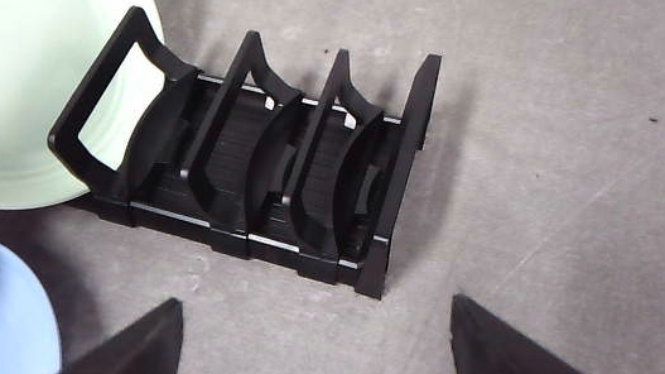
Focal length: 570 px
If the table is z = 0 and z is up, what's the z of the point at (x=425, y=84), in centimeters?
Around 7.7 cm.

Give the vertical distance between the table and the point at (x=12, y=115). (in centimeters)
Around 5.5 cm.

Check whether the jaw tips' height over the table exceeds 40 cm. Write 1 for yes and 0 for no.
0.

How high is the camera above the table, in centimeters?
Around 31.8 cm.

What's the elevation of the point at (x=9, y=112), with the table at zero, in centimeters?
Around 5.7 cm.

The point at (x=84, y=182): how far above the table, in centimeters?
Around 4.2 cm.

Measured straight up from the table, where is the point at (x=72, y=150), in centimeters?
Around 6.2 cm.

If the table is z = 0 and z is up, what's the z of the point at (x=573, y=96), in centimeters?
Around 0.0 cm.

